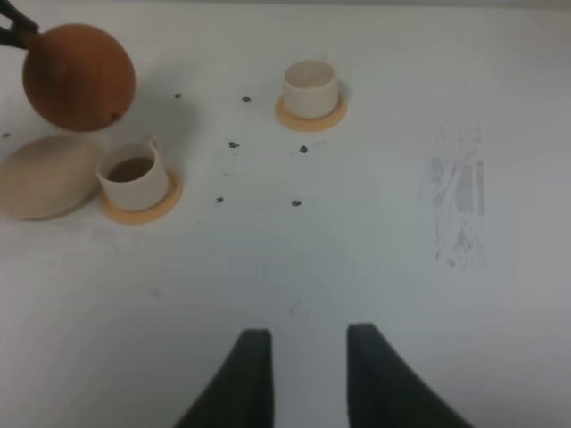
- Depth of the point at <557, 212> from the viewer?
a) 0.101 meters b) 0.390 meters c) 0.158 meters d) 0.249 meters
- b) 0.390 meters
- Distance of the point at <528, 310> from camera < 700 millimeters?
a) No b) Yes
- b) Yes
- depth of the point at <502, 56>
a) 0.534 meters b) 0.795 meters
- a) 0.534 meters
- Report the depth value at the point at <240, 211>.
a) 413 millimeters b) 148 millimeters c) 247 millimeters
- a) 413 millimeters
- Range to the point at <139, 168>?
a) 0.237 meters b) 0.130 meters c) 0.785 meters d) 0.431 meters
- d) 0.431 meters
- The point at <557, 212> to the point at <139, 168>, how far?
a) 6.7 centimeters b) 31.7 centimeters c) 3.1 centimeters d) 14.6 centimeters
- b) 31.7 centimeters
